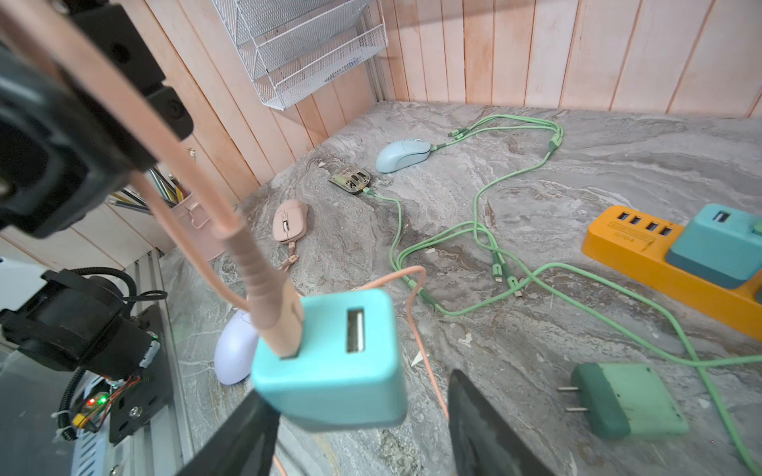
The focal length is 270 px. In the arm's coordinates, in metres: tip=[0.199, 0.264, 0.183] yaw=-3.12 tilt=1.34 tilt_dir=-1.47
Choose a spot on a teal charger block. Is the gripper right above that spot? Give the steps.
Teal charger block: pixel (329, 363)
Going straight down, the gripper lands at: (367, 386)
Offset right in the picture ≈ 0.001 m
Offset up in the picture ≈ -0.007 m, ignoring height (the point only appears above the landing spot because of the viewpoint)
Picture right, in the arm's axes = (cos(yaw), sin(yaw)) = (cos(-3.12), sin(-3.12)) = (-1.000, -0.022)
Picture up, in the arm's axes = (-sin(yaw), cos(yaw)) = (0.022, -1.000)
Move = offset right × picture right + offset up × picture up = 0.001 × (-1.000, -0.022) + (-0.007) × (0.022, -1.000) = (-0.001, 0.007) m
Goal = tip + move = (0.199, 0.264) + (-0.001, 0.007) = (0.198, 0.271) m
Distance to move = √((-0.001)² + 0.007²) = 0.007 m
Lined up (within 0.02 m)? 0.007 < 0.02, so yes
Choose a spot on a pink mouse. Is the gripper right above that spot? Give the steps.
Pink mouse: pixel (289, 221)
Going straight down, the gripper lands at: (367, 386)
Offset right in the picture ≈ -0.189 m
Offset up in the picture ≈ 0.332 m
Picture right, in the arm's axes = (cos(yaw), sin(yaw)) = (cos(-3.12), sin(-3.12)) = (-1.000, -0.022)
Picture up, in the arm's axes = (-sin(yaw), cos(yaw)) = (0.022, -1.000)
Move = offset right × picture right + offset up × picture up = -0.189 × (-1.000, -0.022) + 0.332 × (0.022, -1.000) = (0.196, -0.328) m
Goal = tip + move = (0.199, 0.264) + (0.196, -0.328) = (0.395, -0.064) m
Distance to move = √(0.196² + (-0.328)²) = 0.382 m
Lined up (within 0.02 m)? 0.382 ≥ 0.02, so no
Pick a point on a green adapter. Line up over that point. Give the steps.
Green adapter: pixel (626, 401)
Going straight down, the gripper lands at: (367, 386)
Offset right in the picture ≈ 0.136 m
Offset up in the picture ≈ 0.030 m, ignoring height (the point only appears below the landing spot because of the viewpoint)
Picture right, in the arm's axes = (cos(yaw), sin(yaw)) = (cos(-3.12), sin(-3.12)) = (-1.000, -0.022)
Picture up, in the arm's axes = (-sin(yaw), cos(yaw)) = (0.022, -1.000)
Move = offset right × picture right + offset up × picture up = 0.136 × (-1.000, -0.022) + 0.030 × (0.022, -1.000) = (-0.135, -0.033) m
Goal = tip + move = (0.199, 0.264) + (-0.135, -0.033) = (0.064, 0.231) m
Distance to move = √((-0.135)² + (-0.033)²) = 0.139 m
Lined up already (within 0.02 m)? 0.139 ≥ 0.02, so no
